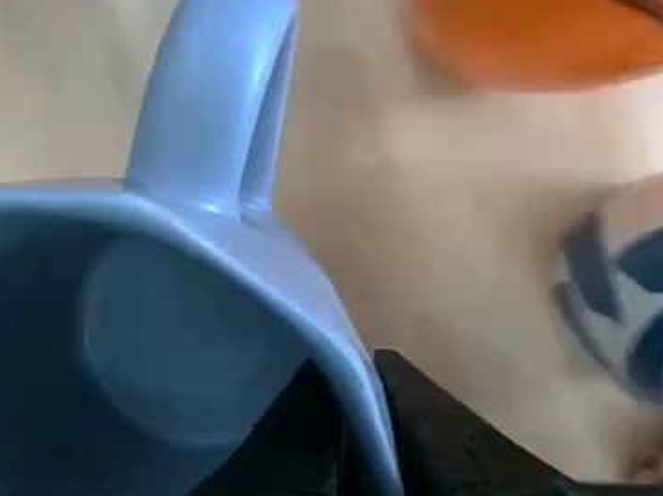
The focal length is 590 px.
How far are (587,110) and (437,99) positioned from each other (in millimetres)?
52

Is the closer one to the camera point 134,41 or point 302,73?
point 302,73

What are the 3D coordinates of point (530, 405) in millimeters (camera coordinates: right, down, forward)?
(70, 56, 210)

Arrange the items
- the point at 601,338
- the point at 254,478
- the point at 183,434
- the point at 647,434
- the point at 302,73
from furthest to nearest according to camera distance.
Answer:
the point at 647,434
the point at 302,73
the point at 601,338
the point at 183,434
the point at 254,478

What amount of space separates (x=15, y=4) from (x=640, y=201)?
0.746ft

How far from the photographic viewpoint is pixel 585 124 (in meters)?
0.208

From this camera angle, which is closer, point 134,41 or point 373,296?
point 373,296

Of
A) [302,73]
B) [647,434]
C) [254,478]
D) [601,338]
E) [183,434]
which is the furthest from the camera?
[647,434]

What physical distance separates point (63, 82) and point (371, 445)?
20.9cm

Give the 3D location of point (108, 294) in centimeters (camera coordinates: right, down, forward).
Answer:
(-5.1, 1.1, 13.2)

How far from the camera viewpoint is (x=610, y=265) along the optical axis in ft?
0.528

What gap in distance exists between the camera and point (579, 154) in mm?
208

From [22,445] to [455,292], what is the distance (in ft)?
0.461

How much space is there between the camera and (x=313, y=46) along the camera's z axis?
19.6 cm

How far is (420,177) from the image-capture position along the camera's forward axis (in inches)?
7.94

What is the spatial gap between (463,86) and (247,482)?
17.0 cm

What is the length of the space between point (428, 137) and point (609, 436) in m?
0.125

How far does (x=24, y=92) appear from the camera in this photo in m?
0.225

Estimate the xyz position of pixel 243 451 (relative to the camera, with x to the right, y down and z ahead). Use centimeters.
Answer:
(-1.0, 2.4, 6.7)

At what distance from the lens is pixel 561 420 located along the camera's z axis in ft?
0.695

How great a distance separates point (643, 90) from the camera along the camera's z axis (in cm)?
21.0

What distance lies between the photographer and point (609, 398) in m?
0.214

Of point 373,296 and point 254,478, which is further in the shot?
point 373,296
